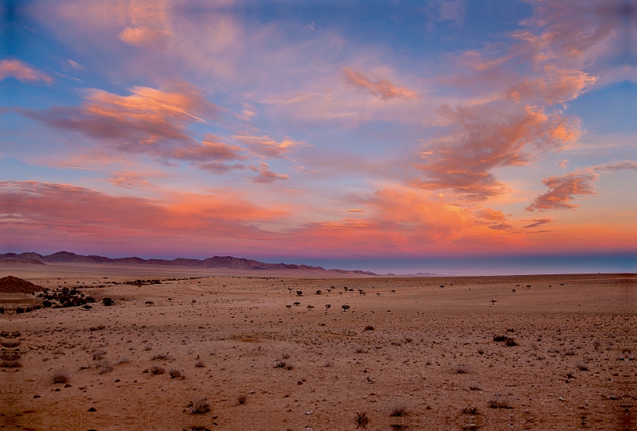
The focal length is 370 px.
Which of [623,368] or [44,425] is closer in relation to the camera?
[44,425]

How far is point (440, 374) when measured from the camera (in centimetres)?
1203

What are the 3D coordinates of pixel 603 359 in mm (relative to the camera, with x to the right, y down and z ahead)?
(10109, 5104, 13211)

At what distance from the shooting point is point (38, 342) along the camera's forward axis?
57.1ft

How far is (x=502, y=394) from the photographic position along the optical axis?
32.3 ft

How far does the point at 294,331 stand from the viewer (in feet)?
69.9

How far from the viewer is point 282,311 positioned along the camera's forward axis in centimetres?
3222

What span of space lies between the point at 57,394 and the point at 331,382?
299 inches

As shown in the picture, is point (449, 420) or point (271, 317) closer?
point (449, 420)

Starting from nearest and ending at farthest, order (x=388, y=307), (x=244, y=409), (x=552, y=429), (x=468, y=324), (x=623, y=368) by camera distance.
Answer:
(x=552, y=429)
(x=244, y=409)
(x=623, y=368)
(x=468, y=324)
(x=388, y=307)

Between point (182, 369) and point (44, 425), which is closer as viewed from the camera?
point (44, 425)

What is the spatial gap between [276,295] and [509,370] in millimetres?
42498

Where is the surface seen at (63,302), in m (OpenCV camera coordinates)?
(-24.42, 8.34, 35.59)

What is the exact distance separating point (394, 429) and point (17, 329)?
22.5 metres

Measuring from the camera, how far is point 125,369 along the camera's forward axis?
12.8 m

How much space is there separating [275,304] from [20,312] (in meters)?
21.2

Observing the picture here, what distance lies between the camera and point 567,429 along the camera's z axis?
767cm

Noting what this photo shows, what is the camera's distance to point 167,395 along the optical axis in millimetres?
10195

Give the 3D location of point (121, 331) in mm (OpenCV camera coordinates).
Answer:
(-11051, 6541, 20859)

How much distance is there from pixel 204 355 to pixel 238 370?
9.57ft

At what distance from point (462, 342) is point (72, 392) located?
15404 mm

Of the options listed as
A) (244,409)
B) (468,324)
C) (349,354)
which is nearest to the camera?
(244,409)

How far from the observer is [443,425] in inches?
320
